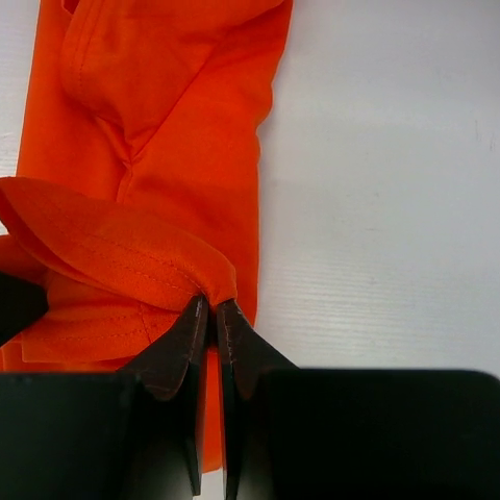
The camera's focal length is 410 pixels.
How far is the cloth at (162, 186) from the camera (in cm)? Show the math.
Physical size ≈ 14.9 cm
Edges: (17, 170), (257, 198)
Apparent size = √((257 - 17)² + (198 - 170)²) = 242 px
Distance from the camera = focal length · physical size / apparent size = 410 · 14.9 / 242 = 25.2 cm
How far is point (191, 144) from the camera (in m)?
0.237
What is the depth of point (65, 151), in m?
0.251
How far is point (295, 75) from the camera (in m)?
0.275
